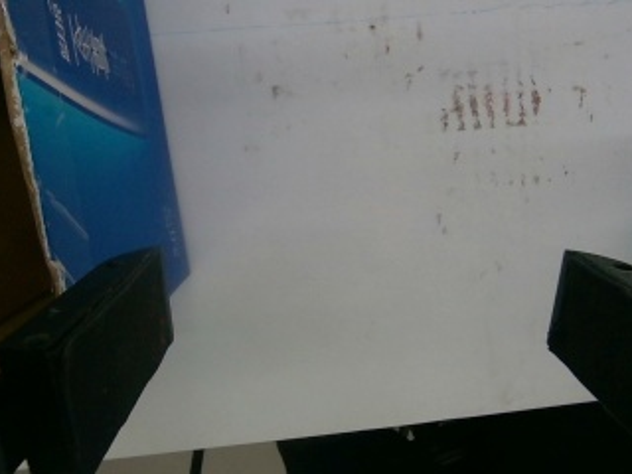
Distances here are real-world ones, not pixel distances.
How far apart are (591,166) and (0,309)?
1.280 feet

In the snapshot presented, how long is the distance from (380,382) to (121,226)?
225 millimetres

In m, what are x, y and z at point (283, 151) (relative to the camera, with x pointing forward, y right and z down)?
(0.290, -0.022, -0.058)

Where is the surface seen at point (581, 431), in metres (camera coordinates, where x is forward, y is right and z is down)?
(0.483, 0.302, 0.221)

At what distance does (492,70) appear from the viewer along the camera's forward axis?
29.0cm

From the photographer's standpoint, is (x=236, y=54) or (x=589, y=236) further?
(x=589, y=236)

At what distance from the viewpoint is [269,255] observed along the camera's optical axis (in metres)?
0.30

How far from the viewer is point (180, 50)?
0.27 meters

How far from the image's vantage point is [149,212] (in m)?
0.23

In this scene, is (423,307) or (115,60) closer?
(115,60)

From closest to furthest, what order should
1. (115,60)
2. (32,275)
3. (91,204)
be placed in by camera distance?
1. (91,204)
2. (115,60)
3. (32,275)

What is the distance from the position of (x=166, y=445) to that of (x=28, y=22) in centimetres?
29.5

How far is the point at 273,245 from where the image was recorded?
0.30 metres

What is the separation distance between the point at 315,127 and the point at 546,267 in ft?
0.66

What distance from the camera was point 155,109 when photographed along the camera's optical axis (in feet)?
0.85

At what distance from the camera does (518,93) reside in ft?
0.97

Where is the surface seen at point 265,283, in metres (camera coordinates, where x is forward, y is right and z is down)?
(0.305, -0.036, 0.033)

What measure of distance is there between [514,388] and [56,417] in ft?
1.15

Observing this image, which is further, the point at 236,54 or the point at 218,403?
the point at 218,403

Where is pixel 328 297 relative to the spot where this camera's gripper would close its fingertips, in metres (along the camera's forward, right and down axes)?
(0.197, 0.000, 0.036)

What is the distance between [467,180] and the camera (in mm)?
303

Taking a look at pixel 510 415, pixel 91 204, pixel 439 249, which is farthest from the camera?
pixel 510 415

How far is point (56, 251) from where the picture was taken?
0.435 feet

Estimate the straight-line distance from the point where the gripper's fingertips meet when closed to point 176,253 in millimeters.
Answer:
184

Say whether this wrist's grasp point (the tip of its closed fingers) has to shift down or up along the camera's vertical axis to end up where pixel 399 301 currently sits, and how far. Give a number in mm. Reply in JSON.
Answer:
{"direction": "down", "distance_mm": 40}

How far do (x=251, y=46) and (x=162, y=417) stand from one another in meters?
0.27

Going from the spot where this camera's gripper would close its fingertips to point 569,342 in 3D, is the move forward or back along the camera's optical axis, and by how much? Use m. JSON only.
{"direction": "back", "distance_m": 0.021}
